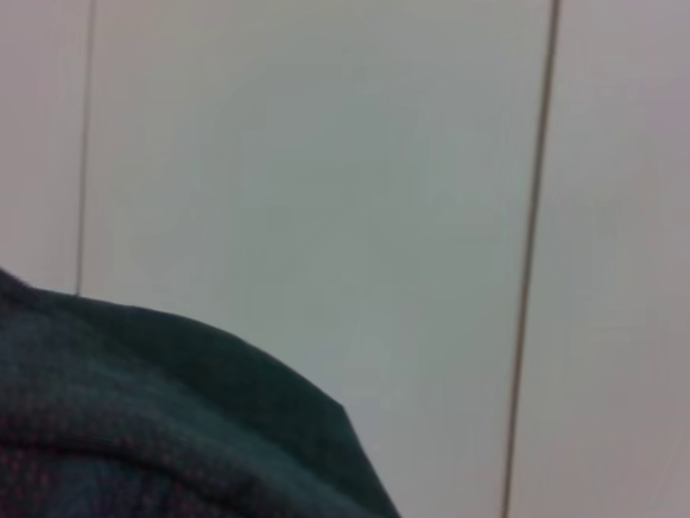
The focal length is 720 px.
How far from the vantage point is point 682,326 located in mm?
346

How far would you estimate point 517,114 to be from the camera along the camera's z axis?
380mm

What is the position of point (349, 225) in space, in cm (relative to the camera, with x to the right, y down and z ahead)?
(0.3, -2.0, 43.3)

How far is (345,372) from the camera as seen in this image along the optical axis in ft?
1.434

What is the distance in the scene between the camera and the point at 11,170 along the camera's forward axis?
58.9 centimetres

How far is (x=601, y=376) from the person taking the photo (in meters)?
0.364

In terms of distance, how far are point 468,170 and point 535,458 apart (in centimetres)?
15.8

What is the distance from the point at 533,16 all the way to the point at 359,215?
0.144m

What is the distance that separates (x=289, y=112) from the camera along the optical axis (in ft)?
1.492

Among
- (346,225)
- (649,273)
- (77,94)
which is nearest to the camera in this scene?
(649,273)

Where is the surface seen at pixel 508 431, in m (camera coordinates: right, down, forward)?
(0.088, 0.093, 0.386)

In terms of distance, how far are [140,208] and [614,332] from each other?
0.331 meters

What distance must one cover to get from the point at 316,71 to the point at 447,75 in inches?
3.43

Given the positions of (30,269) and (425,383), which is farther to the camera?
(30,269)

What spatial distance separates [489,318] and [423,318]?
3.9cm

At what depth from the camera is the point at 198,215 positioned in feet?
1.616

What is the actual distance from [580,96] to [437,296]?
129mm

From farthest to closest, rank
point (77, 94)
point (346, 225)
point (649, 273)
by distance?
1. point (77, 94)
2. point (346, 225)
3. point (649, 273)

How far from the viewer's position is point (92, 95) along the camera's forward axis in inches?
21.39

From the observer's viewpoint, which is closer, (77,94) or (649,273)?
(649,273)

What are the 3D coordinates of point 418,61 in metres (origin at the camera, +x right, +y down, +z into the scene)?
(0.042, -0.112, 0.408)

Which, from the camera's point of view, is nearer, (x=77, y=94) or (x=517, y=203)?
(x=517, y=203)

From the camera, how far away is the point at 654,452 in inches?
13.92
